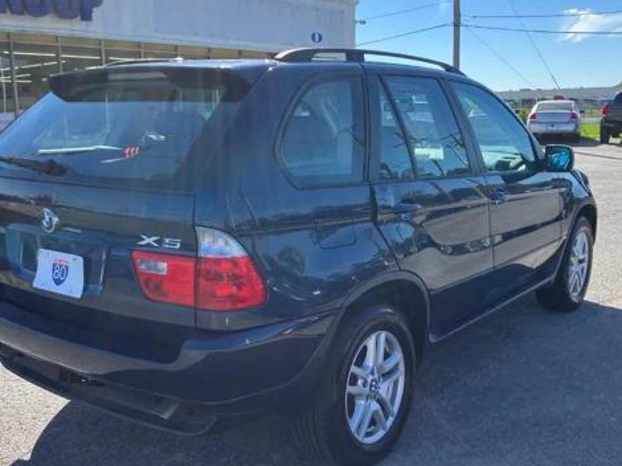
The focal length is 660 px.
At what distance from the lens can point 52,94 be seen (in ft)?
10.7

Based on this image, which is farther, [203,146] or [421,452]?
[421,452]

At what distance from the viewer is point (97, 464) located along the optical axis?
298cm

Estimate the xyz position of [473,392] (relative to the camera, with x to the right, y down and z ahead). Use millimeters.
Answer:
(933, 919, 3772)

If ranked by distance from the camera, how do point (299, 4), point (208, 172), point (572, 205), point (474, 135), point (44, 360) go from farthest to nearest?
point (299, 4), point (572, 205), point (474, 135), point (44, 360), point (208, 172)

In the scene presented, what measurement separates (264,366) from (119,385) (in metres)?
0.56

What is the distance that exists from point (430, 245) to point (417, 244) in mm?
138

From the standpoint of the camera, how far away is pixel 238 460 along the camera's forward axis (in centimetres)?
303

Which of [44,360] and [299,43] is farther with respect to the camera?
[299,43]

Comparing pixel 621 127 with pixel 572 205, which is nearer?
pixel 572 205

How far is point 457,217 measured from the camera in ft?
11.3

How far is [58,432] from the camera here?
10.7 ft

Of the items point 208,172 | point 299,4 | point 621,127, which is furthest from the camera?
point 621,127

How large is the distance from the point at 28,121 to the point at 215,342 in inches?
64.9

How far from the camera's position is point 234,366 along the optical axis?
7.61 ft

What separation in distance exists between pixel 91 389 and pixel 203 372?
683mm

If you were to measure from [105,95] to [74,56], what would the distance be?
1223 cm

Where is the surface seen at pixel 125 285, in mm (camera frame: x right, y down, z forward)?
(-697, 196, 2444)

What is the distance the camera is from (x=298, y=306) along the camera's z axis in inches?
97.3

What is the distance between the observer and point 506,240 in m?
4.01

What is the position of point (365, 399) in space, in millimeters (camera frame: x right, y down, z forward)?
(249, 753, 2961)

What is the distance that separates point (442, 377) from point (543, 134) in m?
22.1

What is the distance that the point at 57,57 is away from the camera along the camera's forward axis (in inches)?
545
